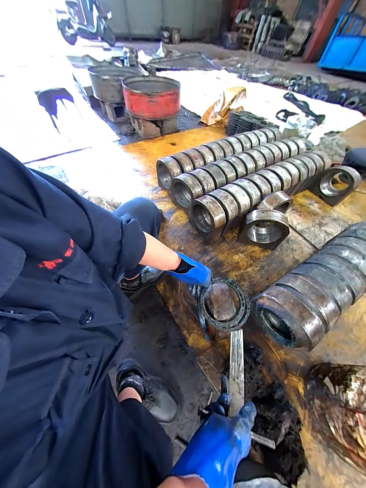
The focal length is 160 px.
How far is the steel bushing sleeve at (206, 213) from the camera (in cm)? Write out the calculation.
Edge pixels: (199, 198), (214, 230)
Actual span: about 21.6 cm
Span in pixels = sqrt((214 - 199)^2 + (230 - 198)^2) = 35 px
Depth = focal length * actual span / span in pixels = 160 * 21.6 / 35 = 98.7 cm
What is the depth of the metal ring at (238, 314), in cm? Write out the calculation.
Edge pixels: (223, 278), (223, 332)
Actual span: about 18.5 cm
Span in pixels = 332 - 278 = 54 px
Depth = focal length * actual span / span in pixels = 160 * 18.5 / 54 = 54.8 cm
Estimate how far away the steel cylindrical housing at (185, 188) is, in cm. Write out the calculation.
Edge pixels: (173, 179), (190, 206)
Actual span: about 20.7 cm
Span in pixels = sqrt((190 - 173)^2 + (206 - 179)^2) = 32 px
Depth = focal length * actual span / span in pixels = 160 * 20.7 / 32 = 103.5 cm
